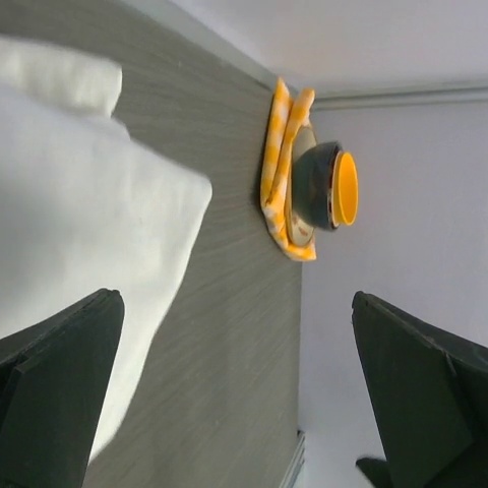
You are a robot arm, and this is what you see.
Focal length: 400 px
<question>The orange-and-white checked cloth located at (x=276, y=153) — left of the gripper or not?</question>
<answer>No.</answer>
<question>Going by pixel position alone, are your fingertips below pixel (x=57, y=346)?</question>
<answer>No.</answer>
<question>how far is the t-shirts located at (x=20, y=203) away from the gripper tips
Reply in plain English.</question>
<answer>Straight-line range from the fingertips to the t-shirts located at (x=20, y=203): 11 cm.</answer>
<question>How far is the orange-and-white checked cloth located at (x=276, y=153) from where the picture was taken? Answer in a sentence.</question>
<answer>The orange-and-white checked cloth located at (x=276, y=153) appears at a camera distance of 55 cm.</answer>
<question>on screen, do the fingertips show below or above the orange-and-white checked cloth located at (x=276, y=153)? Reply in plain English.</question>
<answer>In the image, the fingertips are below the orange-and-white checked cloth located at (x=276, y=153).</answer>
